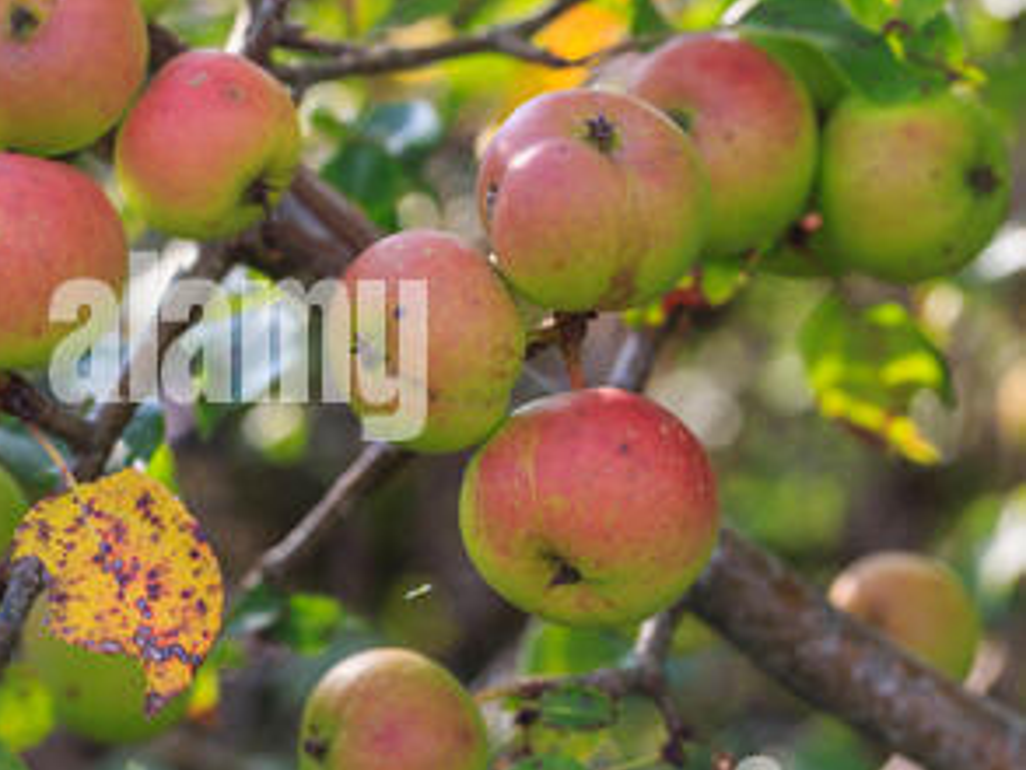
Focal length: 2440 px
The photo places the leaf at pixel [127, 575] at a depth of 436 millimeters.
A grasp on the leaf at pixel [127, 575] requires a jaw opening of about 39 millimeters.
